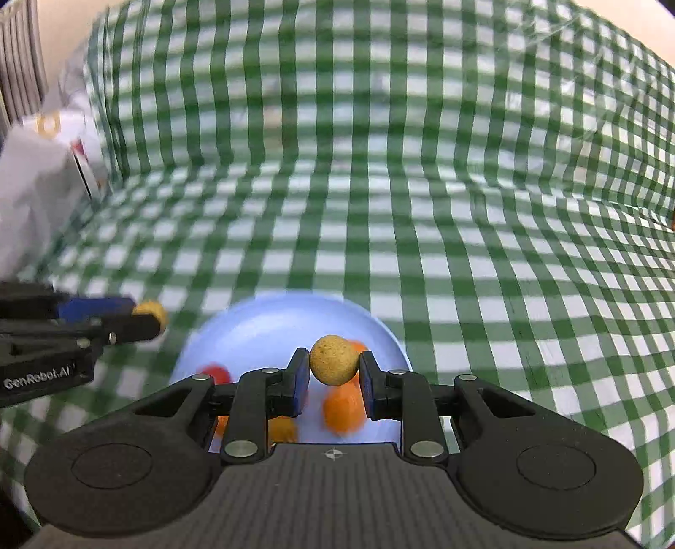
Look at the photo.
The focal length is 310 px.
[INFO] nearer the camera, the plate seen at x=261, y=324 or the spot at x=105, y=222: the plate seen at x=261, y=324
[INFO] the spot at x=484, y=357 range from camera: 27.6cm
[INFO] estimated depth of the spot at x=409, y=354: 28.5cm
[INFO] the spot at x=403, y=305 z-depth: 32.3cm
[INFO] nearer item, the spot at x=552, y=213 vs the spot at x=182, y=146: the spot at x=552, y=213
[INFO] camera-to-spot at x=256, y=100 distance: 46.8cm
